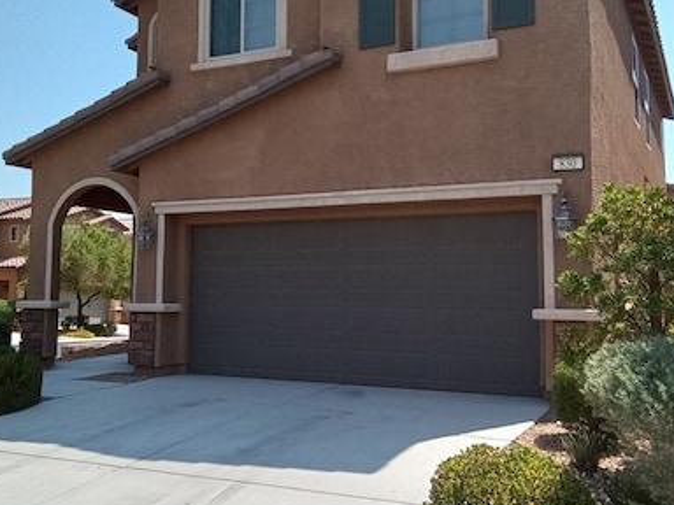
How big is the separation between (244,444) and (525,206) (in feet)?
16.8

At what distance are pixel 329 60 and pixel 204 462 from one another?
6463mm

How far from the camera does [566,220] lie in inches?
370

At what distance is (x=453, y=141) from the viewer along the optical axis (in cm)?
1019

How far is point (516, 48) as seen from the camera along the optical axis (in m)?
9.97

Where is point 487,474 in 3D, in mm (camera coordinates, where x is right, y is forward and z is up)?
(987, 4907, -1464)

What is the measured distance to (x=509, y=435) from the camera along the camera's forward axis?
769 centimetres

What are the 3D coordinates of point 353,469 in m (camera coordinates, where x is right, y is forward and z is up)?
(0.14, 6.56, -1.93)

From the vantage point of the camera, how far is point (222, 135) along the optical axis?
11.7 m

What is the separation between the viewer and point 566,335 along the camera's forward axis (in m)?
8.26

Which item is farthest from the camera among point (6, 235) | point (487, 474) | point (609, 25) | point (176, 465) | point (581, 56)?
point (6, 235)

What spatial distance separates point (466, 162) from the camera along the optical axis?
10.1m

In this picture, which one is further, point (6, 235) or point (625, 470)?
point (6, 235)

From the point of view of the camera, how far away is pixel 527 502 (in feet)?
15.1

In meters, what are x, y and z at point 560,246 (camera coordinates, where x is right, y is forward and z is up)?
(2.88, 9.50, 0.09)

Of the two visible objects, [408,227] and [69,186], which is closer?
[408,227]

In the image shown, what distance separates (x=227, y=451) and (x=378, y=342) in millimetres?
4151

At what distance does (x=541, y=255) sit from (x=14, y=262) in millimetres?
39008

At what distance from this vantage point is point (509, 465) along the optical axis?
16.3 ft

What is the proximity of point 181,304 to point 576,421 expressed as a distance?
7.16m

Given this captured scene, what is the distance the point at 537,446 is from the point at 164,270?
23.3 ft

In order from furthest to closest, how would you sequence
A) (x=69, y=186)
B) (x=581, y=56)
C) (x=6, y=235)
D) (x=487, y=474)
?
(x=6, y=235), (x=69, y=186), (x=581, y=56), (x=487, y=474)

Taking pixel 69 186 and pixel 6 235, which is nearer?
pixel 69 186
